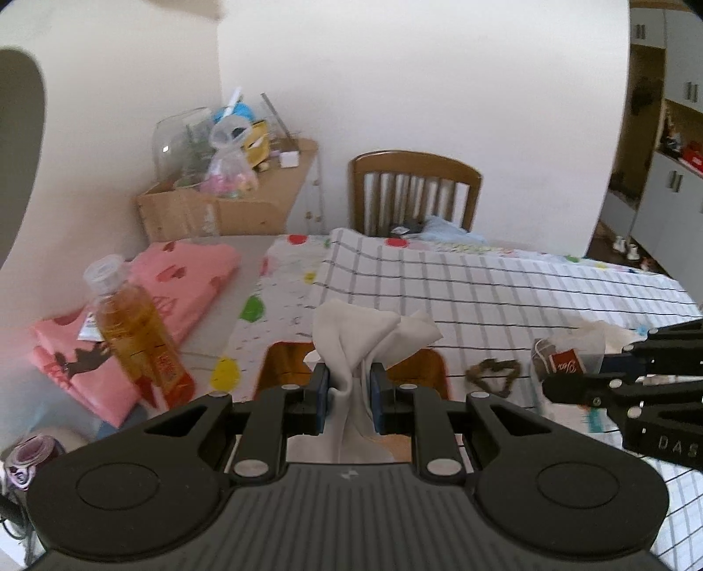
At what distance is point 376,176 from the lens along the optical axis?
1.15 m

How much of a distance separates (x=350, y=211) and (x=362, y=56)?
604 millimetres

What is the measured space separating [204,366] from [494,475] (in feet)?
1.32

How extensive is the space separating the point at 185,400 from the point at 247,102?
3.572 ft

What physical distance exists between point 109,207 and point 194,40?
2.072 ft

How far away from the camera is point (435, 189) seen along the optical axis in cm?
114.2

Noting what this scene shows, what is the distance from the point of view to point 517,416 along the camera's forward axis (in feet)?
0.25

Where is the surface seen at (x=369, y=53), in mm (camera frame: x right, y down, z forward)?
(71, -821, 912)

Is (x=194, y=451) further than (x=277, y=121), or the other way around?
(x=277, y=121)

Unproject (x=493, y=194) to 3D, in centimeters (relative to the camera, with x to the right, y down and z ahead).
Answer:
(58.9, -39.7, 120.8)

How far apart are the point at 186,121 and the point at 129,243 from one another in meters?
0.31

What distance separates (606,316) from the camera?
1.490 ft

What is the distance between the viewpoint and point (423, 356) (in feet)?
1.11

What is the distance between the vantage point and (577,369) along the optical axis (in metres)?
0.15

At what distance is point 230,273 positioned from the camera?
54.1cm

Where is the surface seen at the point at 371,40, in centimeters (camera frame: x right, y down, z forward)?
(8.0, -86.1, 87.9)

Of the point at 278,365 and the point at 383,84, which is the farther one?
the point at 383,84

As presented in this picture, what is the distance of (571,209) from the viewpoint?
1.20 m

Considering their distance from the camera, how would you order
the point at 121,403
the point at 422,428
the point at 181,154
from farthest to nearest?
the point at 181,154
the point at 121,403
the point at 422,428

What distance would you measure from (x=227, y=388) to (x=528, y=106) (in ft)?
4.30

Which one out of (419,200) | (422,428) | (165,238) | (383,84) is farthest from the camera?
(419,200)

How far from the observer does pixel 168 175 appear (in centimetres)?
59.5

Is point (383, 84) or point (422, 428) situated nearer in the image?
point (422, 428)
